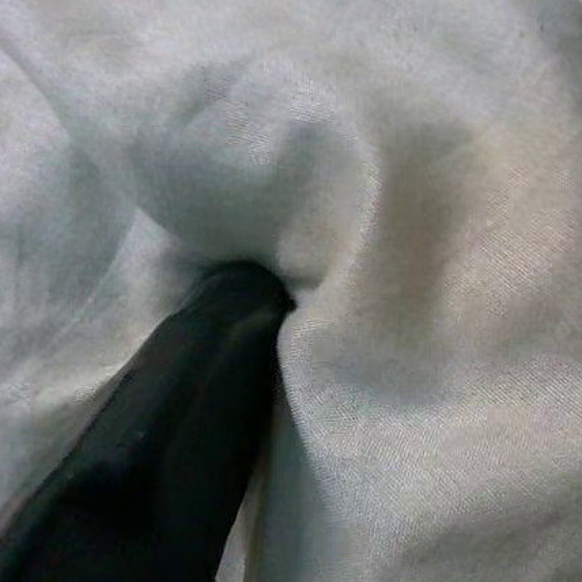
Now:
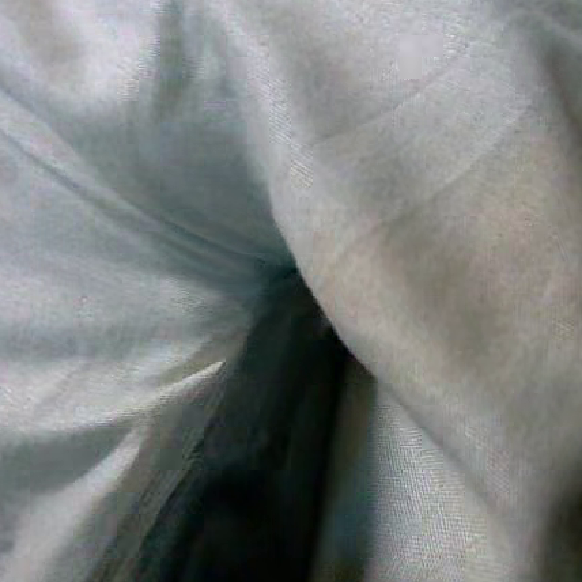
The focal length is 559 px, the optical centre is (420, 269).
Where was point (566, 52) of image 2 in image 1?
out of view
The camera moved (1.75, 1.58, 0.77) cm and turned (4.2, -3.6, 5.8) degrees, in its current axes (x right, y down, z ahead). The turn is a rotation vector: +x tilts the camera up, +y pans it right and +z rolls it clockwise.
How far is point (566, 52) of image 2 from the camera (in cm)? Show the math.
Match in image 1: out of view, so can't triangulate
Estimated depth: about 7.6 cm
